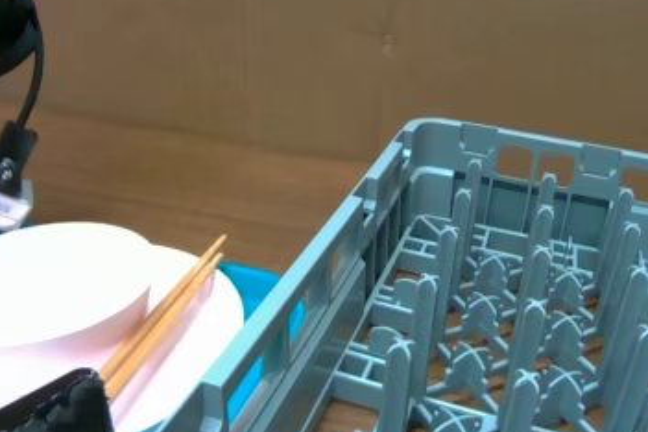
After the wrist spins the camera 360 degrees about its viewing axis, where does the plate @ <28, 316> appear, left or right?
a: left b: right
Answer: a
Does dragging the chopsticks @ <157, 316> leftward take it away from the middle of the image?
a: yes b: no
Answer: a
